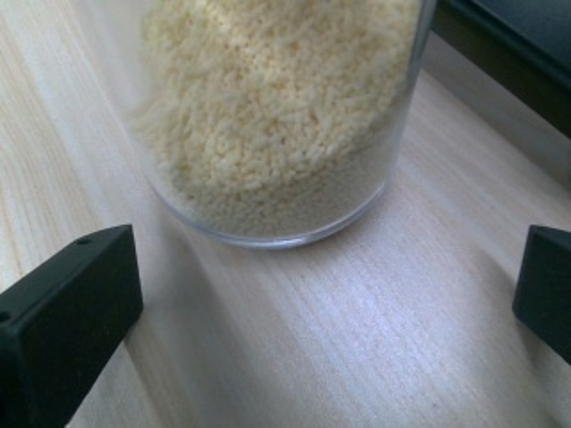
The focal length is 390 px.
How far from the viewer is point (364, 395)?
10.8 cm

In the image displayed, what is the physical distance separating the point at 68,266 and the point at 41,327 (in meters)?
0.01

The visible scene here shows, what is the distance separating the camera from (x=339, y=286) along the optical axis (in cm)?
12.3

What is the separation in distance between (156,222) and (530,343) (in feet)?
0.40

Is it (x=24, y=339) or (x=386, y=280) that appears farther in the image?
(x=386, y=280)

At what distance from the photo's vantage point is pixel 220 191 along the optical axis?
0.333ft

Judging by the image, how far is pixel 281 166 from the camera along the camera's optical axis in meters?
0.10

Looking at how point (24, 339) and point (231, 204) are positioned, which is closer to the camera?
point (24, 339)

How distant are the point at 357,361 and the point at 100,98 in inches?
5.72

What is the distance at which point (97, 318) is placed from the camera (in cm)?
7.6

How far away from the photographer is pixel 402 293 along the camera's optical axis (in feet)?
0.40

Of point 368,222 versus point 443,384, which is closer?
point 443,384

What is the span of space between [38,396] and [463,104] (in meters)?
0.16

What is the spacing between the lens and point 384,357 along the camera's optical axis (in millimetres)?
112

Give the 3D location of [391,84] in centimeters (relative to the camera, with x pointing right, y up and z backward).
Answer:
(2.5, 3.0, -9.0)

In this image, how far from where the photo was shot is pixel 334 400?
108 mm

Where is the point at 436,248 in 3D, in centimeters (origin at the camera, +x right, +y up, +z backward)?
(5.0, -1.1, -12.7)

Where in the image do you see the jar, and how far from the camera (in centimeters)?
(279, 116), 8.8 centimeters
